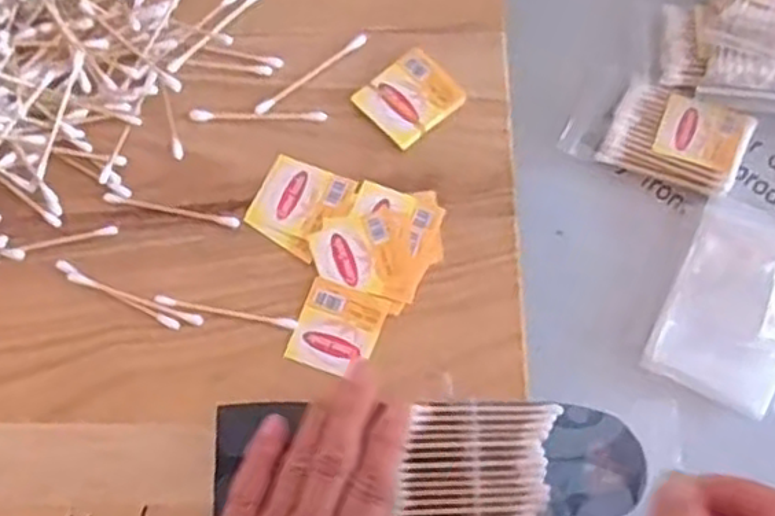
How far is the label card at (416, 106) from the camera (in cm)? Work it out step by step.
Edges: (374, 126), (445, 70)
True size ≈ 4.7 cm
Size in pixels = √((445 − 374)² + (126 − 70)²) = 90 px
Focal length ≈ 840 px
Depth = focal length × true size ÷ size in pixels = 840 × 4.7 ÷ 90 = 43.9 cm
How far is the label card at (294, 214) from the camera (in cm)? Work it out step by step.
Edges: (320, 168), (276, 245)
True size ≈ 4.5 cm
Size in pixels = √((320 − 276)² + (245 − 168)²) = 89 px
Depth = focal length × true size ÷ size in pixels = 840 × 4.5 ÷ 89 = 42.5 cm
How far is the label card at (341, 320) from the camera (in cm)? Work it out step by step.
Edges: (351, 292), (321, 371)
True size ≈ 4.1 cm
Size in pixels = √((351 − 321)² + (371 − 292)²) = 85 px
Depth = focal length × true size ÷ size in pixels = 840 × 4.1 ÷ 85 = 40.5 cm
